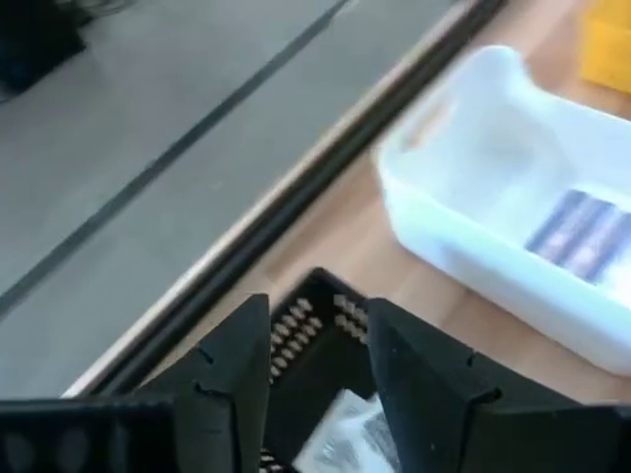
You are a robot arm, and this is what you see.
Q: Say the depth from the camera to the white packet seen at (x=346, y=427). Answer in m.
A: The camera is 0.251 m from the white packet seen at (x=346, y=427).
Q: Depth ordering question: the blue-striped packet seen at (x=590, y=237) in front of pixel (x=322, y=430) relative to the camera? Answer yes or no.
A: no
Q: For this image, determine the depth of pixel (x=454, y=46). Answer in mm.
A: Roughly 411 mm.
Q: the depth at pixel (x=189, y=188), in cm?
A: Approximately 157.2 cm.
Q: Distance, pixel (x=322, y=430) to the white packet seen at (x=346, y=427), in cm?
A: Around 1.4 cm.
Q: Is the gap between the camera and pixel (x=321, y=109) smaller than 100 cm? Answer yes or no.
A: no
